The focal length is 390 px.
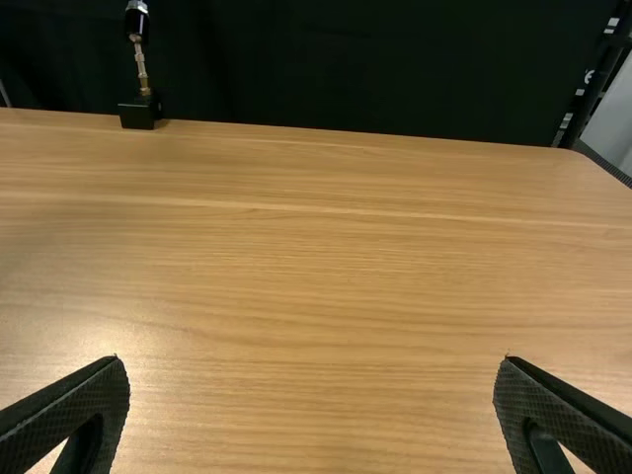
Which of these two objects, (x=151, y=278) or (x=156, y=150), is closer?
(x=151, y=278)

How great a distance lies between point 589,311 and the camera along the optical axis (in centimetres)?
32.6

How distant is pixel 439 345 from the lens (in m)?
0.285

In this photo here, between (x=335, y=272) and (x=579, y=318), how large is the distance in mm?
208

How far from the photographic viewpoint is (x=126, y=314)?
0.284 m

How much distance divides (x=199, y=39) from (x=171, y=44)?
5.6 cm

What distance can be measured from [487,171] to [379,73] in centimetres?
33.1

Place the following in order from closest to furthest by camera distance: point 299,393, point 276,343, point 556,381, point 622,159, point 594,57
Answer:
point 556,381 < point 299,393 < point 276,343 < point 594,57 < point 622,159

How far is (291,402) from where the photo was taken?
24.0 cm

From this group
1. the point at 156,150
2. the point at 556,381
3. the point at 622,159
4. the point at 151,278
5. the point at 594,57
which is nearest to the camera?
the point at 556,381

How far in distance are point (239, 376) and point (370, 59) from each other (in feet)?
2.182

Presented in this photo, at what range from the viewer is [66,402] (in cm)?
7.3

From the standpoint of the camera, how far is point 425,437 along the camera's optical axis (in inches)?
8.99

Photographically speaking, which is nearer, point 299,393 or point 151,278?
point 299,393

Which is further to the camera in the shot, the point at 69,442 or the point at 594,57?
the point at 594,57

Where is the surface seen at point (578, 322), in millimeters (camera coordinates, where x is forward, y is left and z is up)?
(315, -223, -70)

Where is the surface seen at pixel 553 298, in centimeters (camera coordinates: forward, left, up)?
(33.5, -21.5, -5.3)

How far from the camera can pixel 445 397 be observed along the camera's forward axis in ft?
0.823

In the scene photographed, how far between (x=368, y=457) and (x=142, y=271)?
226mm

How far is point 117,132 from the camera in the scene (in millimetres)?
534

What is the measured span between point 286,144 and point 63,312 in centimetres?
35.9

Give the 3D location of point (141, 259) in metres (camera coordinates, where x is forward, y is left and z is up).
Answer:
(0.334, 0.147, -0.018)

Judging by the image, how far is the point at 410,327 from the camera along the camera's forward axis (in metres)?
0.296
